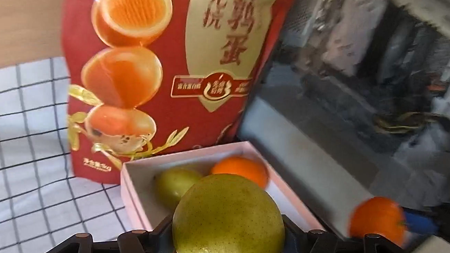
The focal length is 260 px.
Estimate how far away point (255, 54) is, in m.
0.308
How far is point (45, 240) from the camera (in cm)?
24.5
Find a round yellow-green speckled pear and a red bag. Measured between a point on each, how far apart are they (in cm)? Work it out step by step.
Round yellow-green speckled pear: at (228, 227), depth: about 10.9 cm
Red bag: at (174, 20), depth: about 22.5 cm
Offset in the image plane: about 17.2 cm
Depth offset = 22.5 - 10.9 = 11.6 cm
Total distance = sqrt(offset in the image plane^2 + depth offset^2) = sqrt(17.2^2 + 11.6^2) = 20.7 cm
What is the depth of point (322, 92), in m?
0.377
